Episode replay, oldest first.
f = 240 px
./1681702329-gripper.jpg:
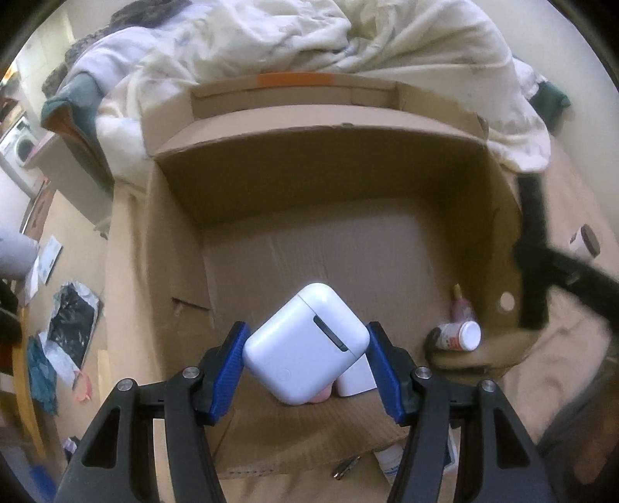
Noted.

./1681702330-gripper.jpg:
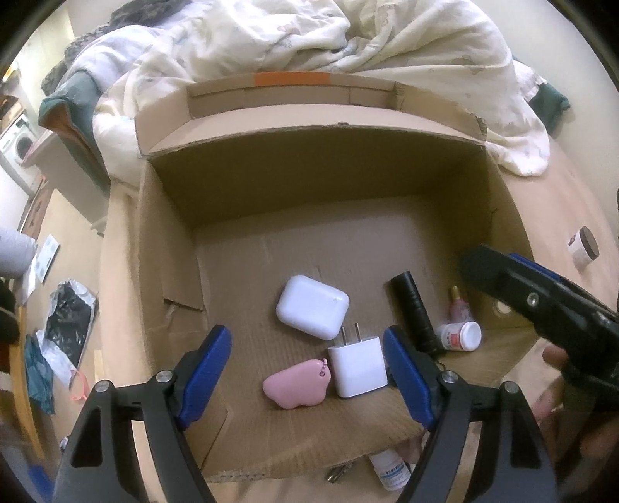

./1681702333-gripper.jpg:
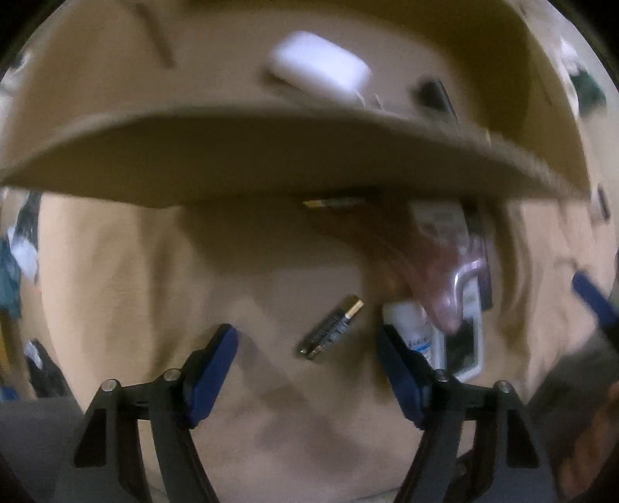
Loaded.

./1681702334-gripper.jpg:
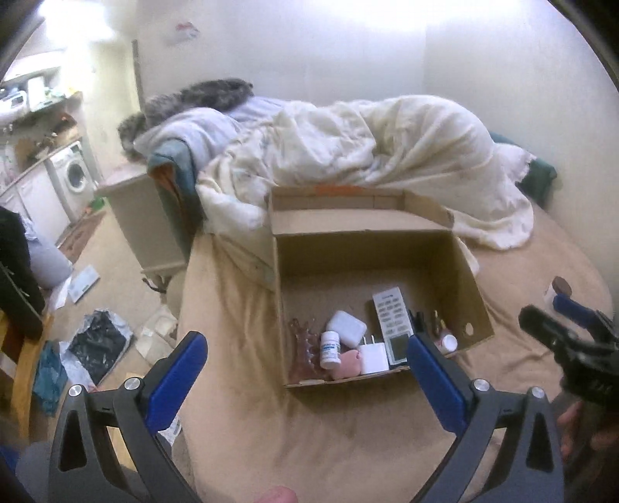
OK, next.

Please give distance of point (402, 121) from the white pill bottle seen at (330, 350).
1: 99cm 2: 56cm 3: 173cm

2

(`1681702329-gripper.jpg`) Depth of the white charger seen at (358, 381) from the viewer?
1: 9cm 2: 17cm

2

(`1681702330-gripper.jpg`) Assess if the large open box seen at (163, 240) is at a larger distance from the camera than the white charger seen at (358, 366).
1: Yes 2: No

2

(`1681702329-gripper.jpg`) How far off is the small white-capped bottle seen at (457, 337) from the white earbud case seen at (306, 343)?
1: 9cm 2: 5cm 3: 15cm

3

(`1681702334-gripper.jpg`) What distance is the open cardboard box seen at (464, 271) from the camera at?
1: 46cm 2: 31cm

2

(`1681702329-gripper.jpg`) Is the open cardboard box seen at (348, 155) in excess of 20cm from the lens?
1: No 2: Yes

1

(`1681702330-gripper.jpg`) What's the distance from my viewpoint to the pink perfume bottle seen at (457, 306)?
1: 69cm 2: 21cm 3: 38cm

2

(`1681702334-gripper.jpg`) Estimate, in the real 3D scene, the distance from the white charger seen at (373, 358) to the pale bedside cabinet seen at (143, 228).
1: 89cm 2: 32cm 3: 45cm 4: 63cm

1

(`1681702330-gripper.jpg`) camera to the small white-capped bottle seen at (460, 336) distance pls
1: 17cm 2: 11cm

1

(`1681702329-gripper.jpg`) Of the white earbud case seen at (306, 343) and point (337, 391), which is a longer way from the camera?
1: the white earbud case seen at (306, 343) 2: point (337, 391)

2

